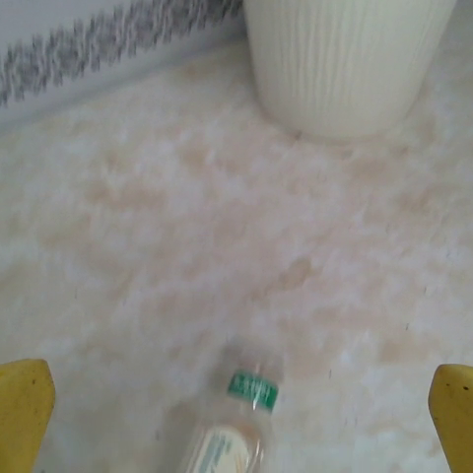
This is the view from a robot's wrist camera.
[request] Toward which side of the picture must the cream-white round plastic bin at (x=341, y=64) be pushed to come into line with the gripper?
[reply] left
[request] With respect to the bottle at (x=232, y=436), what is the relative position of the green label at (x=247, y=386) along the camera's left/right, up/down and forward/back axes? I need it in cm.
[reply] 1.2 cm right, 2.4 cm up and 3.0 cm forward
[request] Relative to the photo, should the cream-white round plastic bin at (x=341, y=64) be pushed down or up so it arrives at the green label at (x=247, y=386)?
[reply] down
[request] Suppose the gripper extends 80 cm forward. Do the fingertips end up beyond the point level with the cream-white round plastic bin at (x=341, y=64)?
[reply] yes
